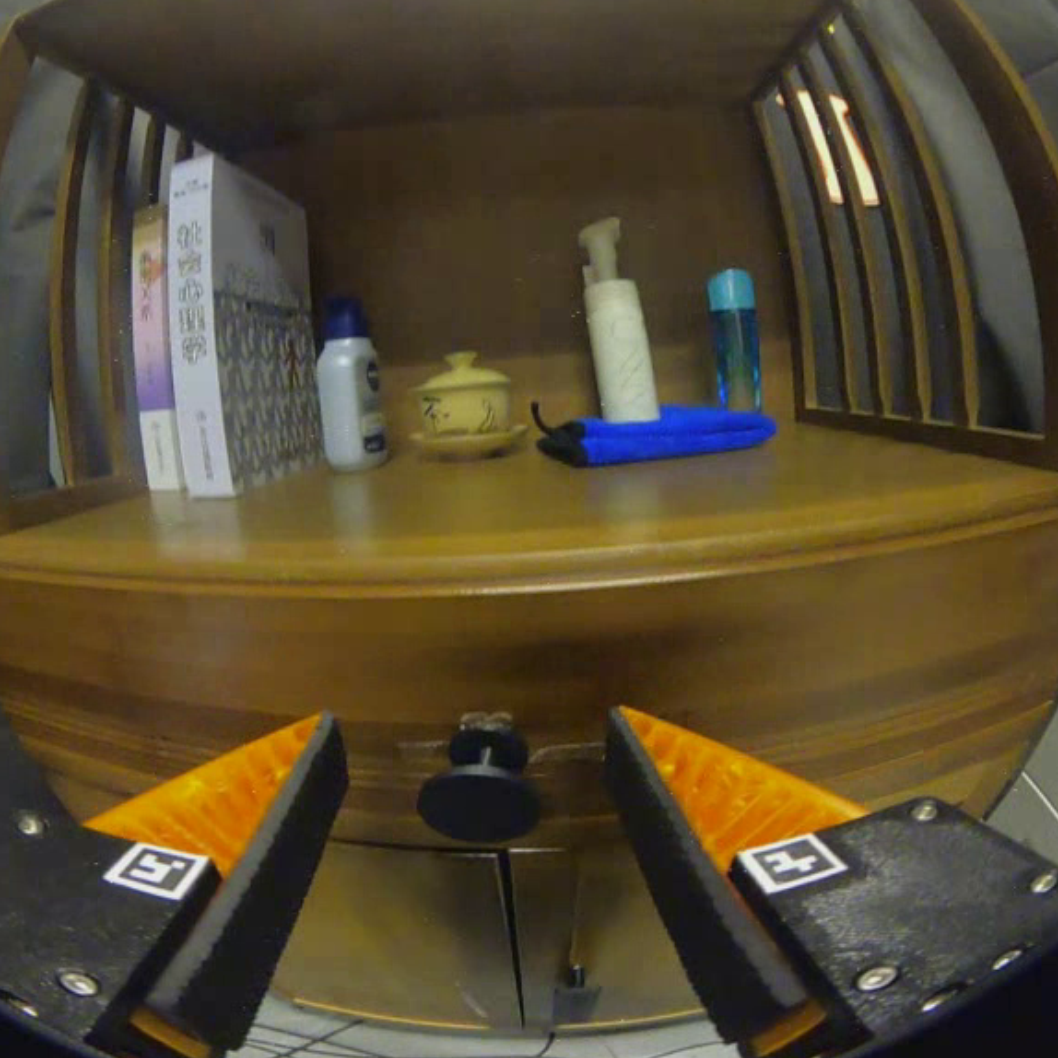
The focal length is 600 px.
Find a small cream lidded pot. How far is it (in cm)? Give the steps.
Position in the image: (465, 404)
Opposite edges: (415, 404), (513, 404)
Apparent size = 513 - 415 = 98 px
True size ~ 6.7 cm
Depth = focal length * true size / apparent size = 600 * 6.7 / 98 = 41.0 cm
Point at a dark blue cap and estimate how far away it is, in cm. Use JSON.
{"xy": [345, 319], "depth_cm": 39.9}
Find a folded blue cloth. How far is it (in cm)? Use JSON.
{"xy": [664, 435], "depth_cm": 35.1}
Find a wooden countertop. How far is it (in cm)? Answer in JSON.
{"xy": [544, 505], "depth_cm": 25.7}
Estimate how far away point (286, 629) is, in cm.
19.4
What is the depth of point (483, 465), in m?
0.382
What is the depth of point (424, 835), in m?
0.199
